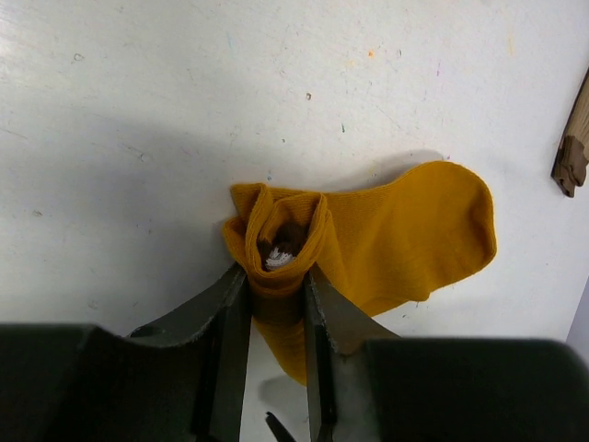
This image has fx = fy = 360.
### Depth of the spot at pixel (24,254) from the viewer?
About 110 mm

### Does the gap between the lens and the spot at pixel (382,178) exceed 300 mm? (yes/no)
No

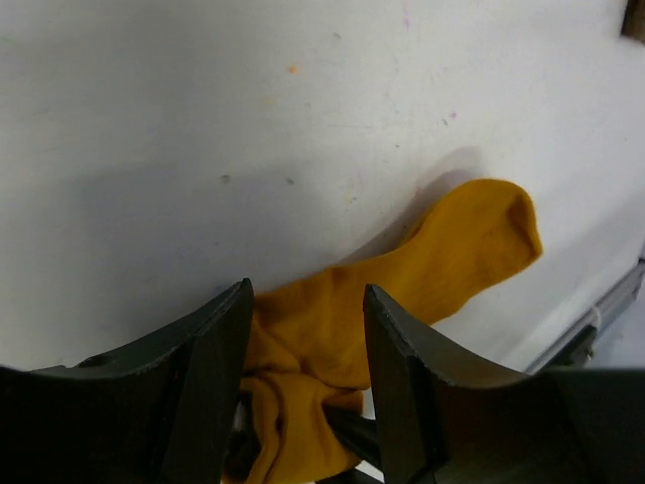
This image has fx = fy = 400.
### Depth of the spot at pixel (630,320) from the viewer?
About 645 mm

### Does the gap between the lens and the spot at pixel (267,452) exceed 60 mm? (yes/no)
Yes

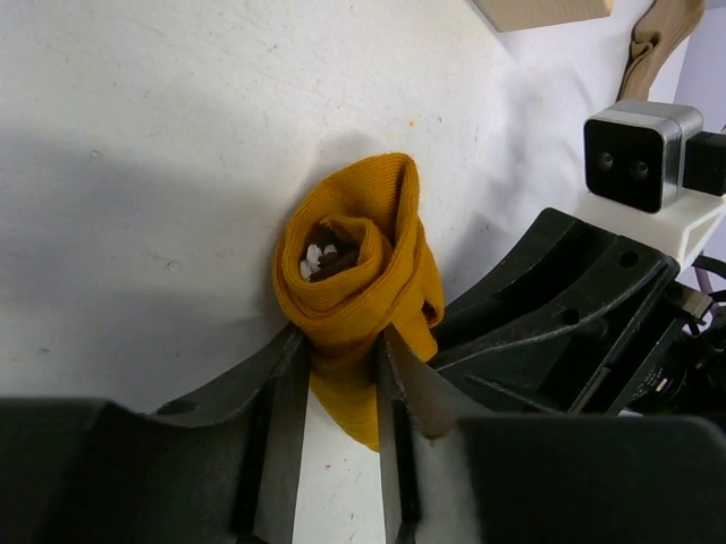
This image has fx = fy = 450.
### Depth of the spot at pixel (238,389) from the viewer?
About 85 mm

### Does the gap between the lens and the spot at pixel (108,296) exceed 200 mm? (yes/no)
No

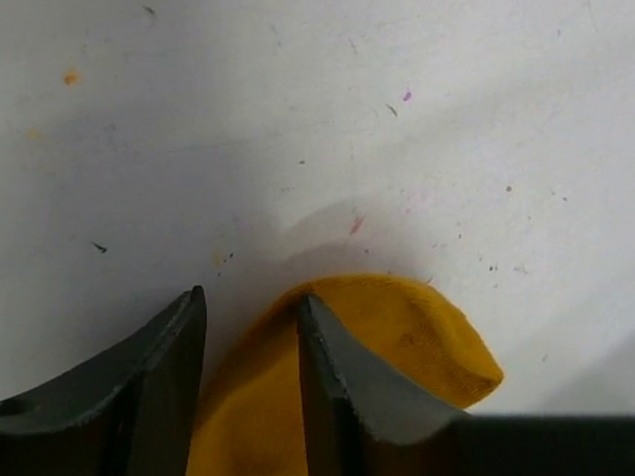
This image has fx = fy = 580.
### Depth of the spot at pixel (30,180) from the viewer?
About 117 mm

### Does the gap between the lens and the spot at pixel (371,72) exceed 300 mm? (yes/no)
No

